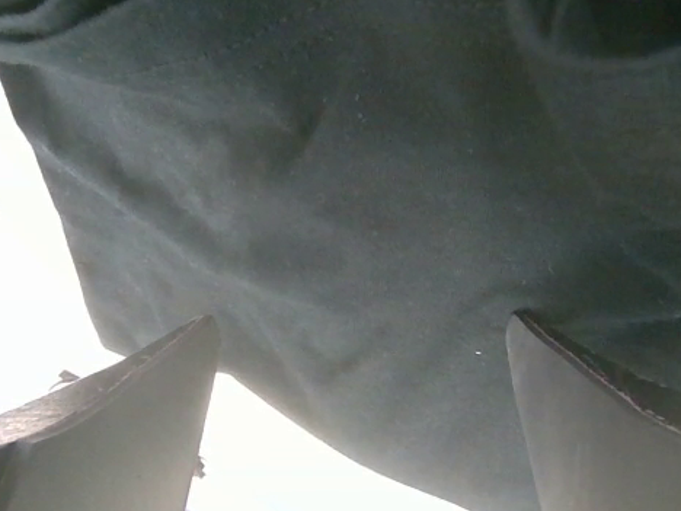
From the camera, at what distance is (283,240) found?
0.187 meters

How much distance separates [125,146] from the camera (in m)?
0.215

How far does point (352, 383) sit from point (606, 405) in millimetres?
131

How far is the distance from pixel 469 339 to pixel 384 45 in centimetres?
8.7

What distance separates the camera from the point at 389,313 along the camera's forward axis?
177 mm

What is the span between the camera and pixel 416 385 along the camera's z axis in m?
0.189

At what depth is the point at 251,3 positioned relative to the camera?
138 millimetres

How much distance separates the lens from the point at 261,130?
164 mm

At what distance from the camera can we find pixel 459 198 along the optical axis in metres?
0.138

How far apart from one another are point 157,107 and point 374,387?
4.74 inches

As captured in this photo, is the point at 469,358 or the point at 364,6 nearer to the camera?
the point at 364,6

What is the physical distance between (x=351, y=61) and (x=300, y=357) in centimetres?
12.4

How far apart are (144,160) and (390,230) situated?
110mm

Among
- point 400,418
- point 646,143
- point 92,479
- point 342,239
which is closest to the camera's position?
point 92,479

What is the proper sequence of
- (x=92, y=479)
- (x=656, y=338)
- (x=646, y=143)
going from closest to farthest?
(x=92, y=479) < (x=646, y=143) < (x=656, y=338)

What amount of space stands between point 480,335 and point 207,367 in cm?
7.8

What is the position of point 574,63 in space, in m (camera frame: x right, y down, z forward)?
(0.045, -0.037, 0.106)

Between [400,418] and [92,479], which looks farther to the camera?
[400,418]

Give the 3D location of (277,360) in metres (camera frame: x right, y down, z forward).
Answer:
(-0.026, 0.043, 0.235)

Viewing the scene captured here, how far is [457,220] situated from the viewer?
0.142 m

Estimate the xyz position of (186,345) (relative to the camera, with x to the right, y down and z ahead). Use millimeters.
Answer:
(-33, 19, 124)

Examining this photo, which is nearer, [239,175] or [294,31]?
[294,31]

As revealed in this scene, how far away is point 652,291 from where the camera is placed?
123 millimetres
